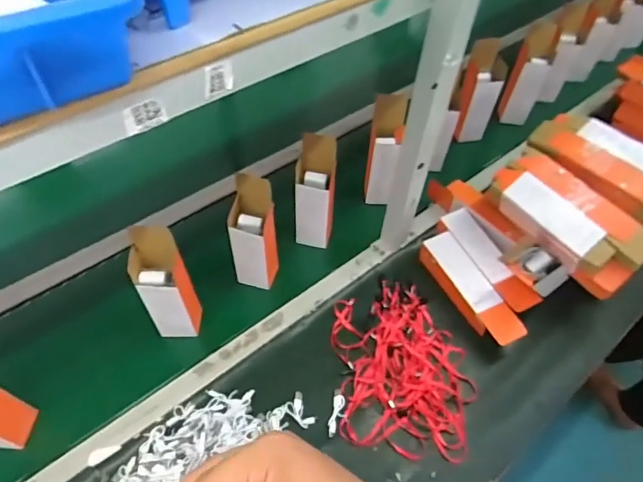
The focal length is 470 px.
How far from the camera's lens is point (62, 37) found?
31.1 centimetres

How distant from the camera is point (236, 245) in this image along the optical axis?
80.9cm

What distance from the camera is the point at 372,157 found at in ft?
3.100

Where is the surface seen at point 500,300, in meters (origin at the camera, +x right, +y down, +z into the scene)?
(0.321, 0.108, 0.826)

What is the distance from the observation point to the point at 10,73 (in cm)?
30.9

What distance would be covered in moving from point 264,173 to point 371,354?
1.522ft

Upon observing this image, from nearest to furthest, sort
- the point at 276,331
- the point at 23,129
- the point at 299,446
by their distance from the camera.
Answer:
the point at 299,446 < the point at 23,129 < the point at 276,331

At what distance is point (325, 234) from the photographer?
0.913 metres

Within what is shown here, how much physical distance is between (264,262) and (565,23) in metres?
0.999

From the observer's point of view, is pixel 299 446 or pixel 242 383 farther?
pixel 242 383

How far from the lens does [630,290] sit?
0.835 metres

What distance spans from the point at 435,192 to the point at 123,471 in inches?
30.17

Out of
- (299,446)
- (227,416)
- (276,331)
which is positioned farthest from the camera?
(276,331)

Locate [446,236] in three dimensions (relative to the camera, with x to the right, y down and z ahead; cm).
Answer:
(25.0, -0.8, 91.8)

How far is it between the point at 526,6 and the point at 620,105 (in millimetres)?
682

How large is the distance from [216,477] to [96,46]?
297 millimetres

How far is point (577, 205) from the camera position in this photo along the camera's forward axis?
818mm

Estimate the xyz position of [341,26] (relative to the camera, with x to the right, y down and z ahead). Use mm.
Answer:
(22, -233, 505)

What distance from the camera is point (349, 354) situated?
2.703 ft

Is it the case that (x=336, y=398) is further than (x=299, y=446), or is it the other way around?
(x=336, y=398)

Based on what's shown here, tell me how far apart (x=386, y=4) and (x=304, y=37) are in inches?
4.38

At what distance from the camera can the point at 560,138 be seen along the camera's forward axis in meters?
0.915

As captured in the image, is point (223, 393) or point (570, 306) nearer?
point (223, 393)
